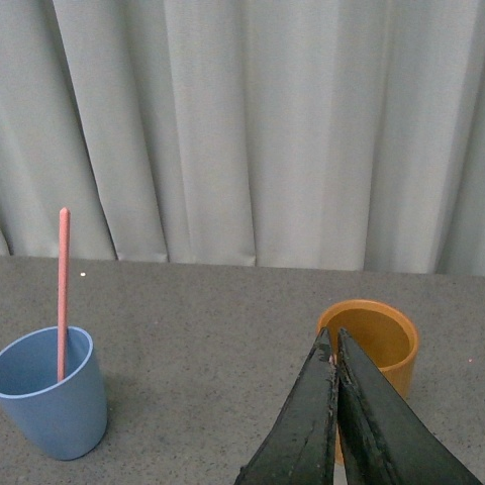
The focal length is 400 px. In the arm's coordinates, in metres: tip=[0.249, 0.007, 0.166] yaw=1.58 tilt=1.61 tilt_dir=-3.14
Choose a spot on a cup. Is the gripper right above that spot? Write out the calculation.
Cup: pixel (61, 416)
Spot straight below the gripper: below the image
Offset right in the image ≈ -0.199 m
Offset up in the image ≈ 0.144 m
Image right, in the arm's axes = (cos(yaw), sin(yaw)) = (cos(1.58), sin(1.58)) = (-0.009, 1.000)
Image up, in the arm's axes = (-sin(yaw), cos(yaw)) = (-1.000, -0.009)
Move = offset right * image right + offset up * image up = -0.199 * (-0.009, 1.000) + 0.144 * (-1.000, -0.009) = (-0.142, -0.200) m
Goal = tip + move = (0.249, 0.007) + (-0.142, -0.200) = (0.107, -0.193) m
Length of the move = sqrt((-0.142)^2 + (-0.200)^2) = 0.245 m
Lined up (within 0.02 m)? 0.245 >= 0.02, so no
